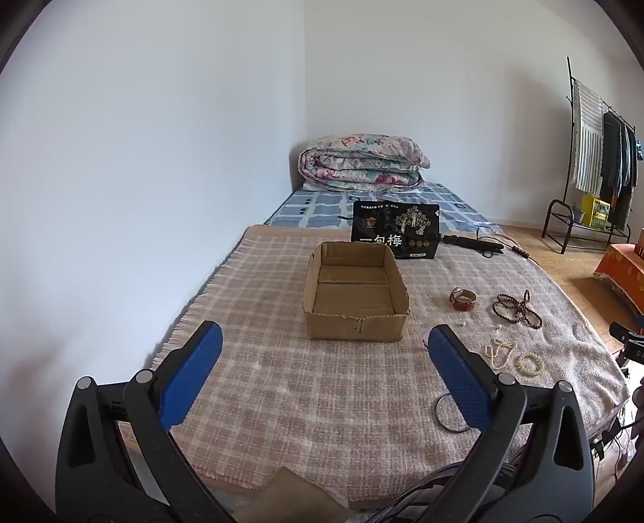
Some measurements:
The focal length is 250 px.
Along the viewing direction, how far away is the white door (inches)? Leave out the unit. white door not visible
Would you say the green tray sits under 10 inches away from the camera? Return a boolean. not found
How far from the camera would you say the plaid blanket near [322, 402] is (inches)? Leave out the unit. 11.6
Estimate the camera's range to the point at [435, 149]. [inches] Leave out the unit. 63.9
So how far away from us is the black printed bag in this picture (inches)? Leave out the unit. 24.5
